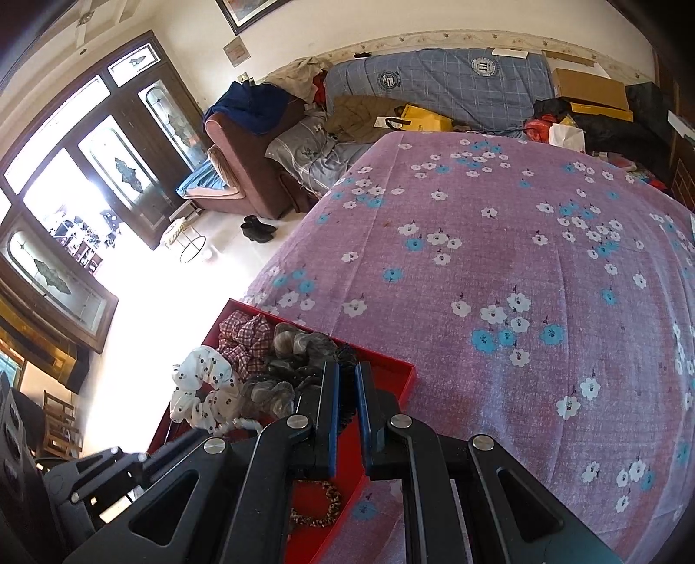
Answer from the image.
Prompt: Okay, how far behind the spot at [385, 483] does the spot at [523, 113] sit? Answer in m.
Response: Roughly 0.644 meters.

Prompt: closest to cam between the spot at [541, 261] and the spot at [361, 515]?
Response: The spot at [361, 515].

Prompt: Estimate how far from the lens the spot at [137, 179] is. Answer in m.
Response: Roughly 2.234 meters.

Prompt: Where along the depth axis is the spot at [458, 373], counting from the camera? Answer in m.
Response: Roughly 0.221 meters.

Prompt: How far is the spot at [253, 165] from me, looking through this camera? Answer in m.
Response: Roughly 1.486 meters.

